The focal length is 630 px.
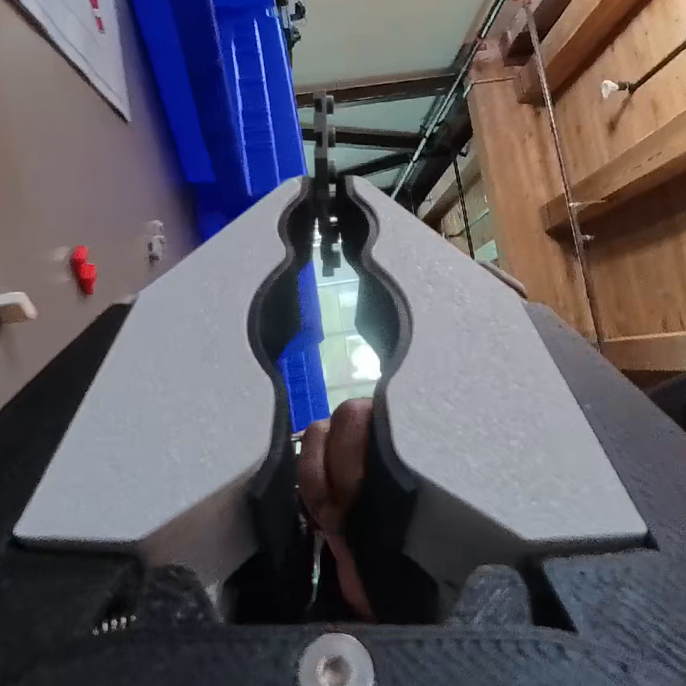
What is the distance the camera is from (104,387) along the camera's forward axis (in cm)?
8.3

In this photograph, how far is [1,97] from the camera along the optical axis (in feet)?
0.56

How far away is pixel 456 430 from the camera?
0.08 metres

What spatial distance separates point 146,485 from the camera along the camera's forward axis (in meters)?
0.07

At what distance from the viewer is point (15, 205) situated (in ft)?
0.57

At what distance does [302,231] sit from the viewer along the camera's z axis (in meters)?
0.12
